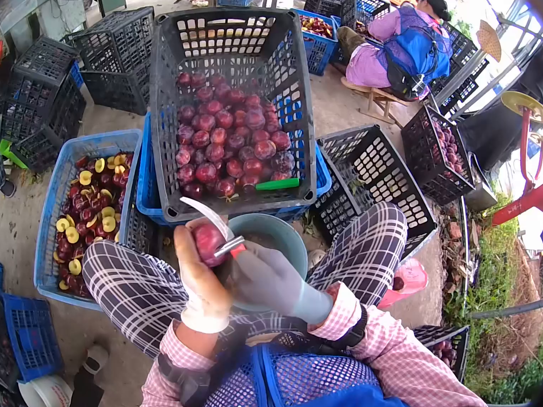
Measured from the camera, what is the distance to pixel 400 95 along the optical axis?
98.3cm

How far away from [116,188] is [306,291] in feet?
2.191

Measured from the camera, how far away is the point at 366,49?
0.974 metres

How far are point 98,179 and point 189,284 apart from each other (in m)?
0.635

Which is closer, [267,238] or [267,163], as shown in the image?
[267,163]

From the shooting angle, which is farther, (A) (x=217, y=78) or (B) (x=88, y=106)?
(B) (x=88, y=106)

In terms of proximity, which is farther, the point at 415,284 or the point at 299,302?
the point at 415,284

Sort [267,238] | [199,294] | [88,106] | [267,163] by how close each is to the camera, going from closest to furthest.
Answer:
1. [199,294]
2. [267,163]
3. [267,238]
4. [88,106]

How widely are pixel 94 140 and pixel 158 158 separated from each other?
1.376ft

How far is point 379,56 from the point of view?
93.2cm

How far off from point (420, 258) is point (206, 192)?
1061 mm

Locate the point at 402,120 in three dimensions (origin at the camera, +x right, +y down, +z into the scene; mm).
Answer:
(989, -621, 1340)

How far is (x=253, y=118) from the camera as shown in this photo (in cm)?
53.2

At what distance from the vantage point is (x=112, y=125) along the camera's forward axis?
0.851 m

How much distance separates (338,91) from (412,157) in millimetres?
629

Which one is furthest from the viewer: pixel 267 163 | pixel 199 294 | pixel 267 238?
pixel 267 238

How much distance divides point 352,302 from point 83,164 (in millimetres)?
891

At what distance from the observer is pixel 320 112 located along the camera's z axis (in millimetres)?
1152

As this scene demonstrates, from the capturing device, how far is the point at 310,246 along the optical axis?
85.0cm

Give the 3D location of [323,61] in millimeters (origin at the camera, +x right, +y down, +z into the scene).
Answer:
(357, -934, 1190)

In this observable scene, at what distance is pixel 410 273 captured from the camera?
2.597 feet

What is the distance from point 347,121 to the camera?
1.139 metres

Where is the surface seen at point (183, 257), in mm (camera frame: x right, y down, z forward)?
(-100, 62, 229)
